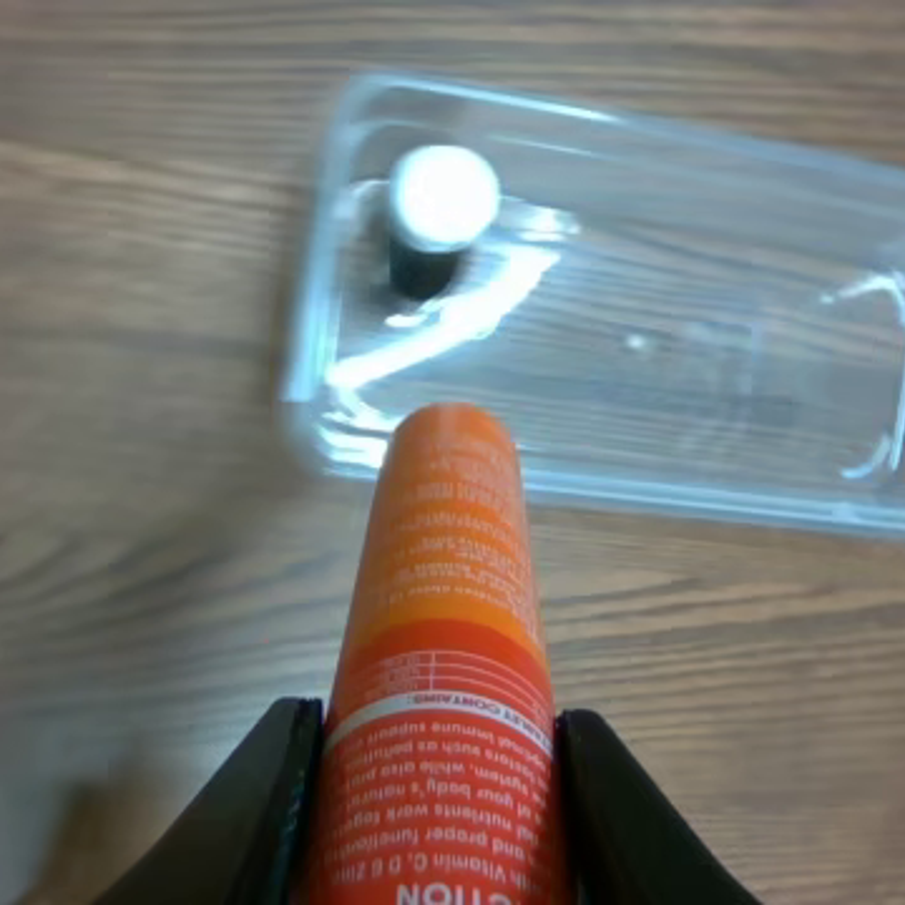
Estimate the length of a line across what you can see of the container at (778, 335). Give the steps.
Physical span: about 18.3 cm
Edges: (679, 517), (744, 138)
Span in pixels = sqrt((744 - 679)^2 + (517 - 138)^2) = 385 px
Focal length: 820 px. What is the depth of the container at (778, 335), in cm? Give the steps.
Depth = focal length * physical span / span in pixels = 820 * 18.3 / 385 = 39.0 cm
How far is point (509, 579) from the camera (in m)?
0.11
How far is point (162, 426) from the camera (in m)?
0.35
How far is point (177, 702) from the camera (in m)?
0.36
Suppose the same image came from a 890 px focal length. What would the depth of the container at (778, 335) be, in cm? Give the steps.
Depth = focal length * physical span / span in pixels = 890 * 18.3 / 385 = 42.3 cm
